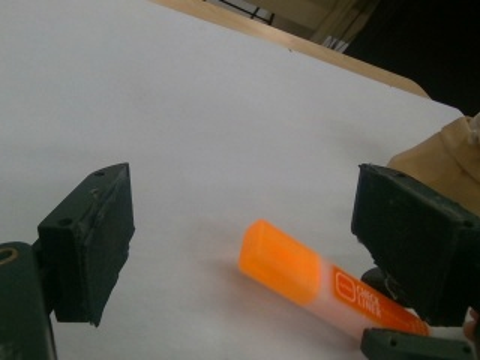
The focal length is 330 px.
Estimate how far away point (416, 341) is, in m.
0.128
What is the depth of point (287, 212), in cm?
21.5
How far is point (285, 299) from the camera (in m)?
0.173
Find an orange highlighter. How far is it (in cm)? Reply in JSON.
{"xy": [279, 261], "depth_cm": 14.2}
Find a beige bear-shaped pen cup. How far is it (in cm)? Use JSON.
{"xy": [468, 161], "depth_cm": 23.2}
